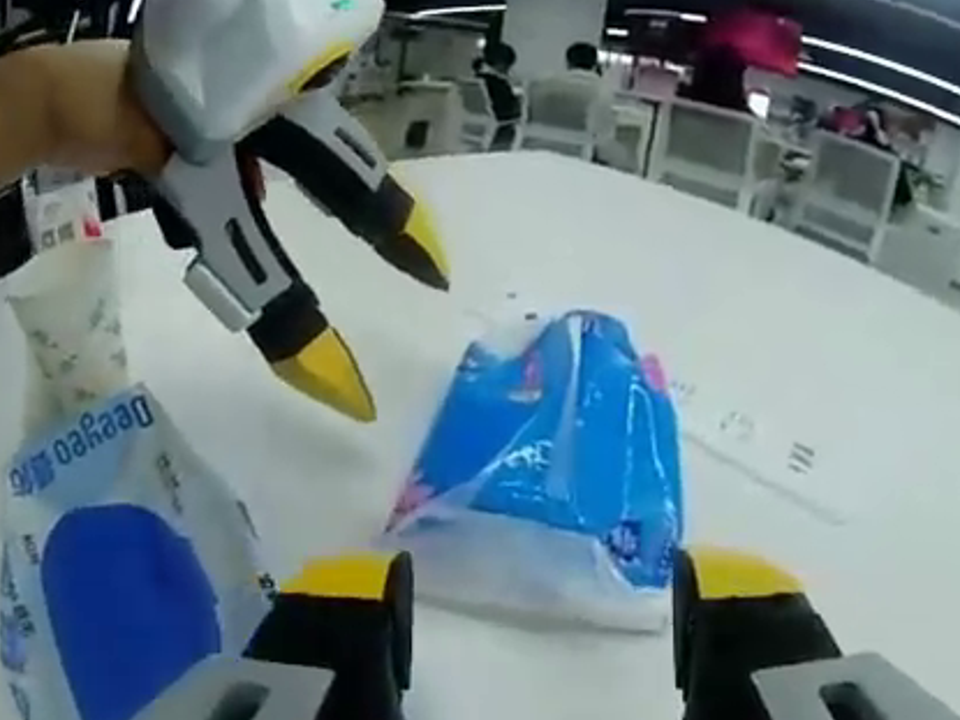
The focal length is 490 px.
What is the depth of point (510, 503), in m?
0.134
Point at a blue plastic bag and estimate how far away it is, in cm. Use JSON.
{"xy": [542, 501], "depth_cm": 13.4}
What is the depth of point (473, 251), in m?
0.432
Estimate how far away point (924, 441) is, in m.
0.268
